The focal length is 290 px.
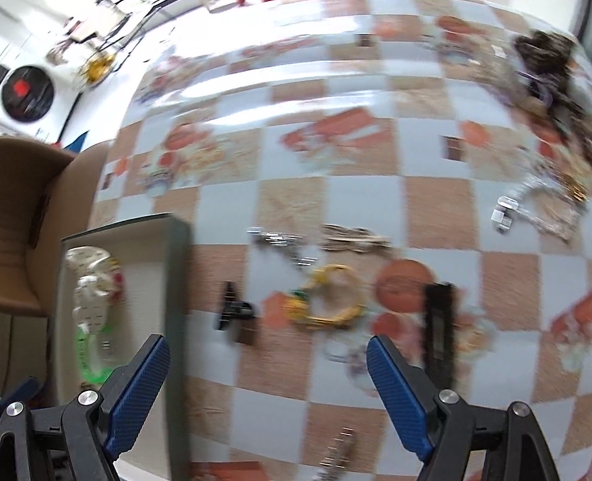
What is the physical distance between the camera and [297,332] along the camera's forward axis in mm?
224

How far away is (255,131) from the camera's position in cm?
28.9

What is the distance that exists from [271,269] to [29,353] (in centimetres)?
144.5

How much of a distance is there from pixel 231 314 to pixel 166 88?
351mm

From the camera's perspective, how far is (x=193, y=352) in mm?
242

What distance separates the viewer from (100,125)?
1397mm

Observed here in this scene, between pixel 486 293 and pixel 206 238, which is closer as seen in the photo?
pixel 486 293

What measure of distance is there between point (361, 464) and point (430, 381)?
0.17 metres

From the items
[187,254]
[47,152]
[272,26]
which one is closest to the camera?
[187,254]

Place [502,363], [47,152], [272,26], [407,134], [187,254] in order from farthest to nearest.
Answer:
[47,152] > [272,26] > [187,254] > [407,134] > [502,363]

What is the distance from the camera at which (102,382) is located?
242mm

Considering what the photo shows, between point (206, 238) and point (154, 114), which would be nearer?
point (206, 238)

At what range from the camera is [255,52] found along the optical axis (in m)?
0.32

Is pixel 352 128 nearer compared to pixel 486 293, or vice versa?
pixel 486 293

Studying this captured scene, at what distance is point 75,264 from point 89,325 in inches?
2.67

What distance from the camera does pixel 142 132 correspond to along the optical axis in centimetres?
34.8

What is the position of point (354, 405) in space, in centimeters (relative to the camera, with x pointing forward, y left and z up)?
(19.5, -4.9, -12.7)

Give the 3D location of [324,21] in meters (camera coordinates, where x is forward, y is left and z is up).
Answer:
(0.306, -0.047, 0.299)

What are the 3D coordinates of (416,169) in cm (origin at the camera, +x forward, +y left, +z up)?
(23.2, -10.7, 6.3)

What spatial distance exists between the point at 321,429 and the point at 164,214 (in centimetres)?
23.6

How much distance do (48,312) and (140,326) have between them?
20.80 inches

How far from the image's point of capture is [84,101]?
1.62 metres

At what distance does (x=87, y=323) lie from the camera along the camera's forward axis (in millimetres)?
239
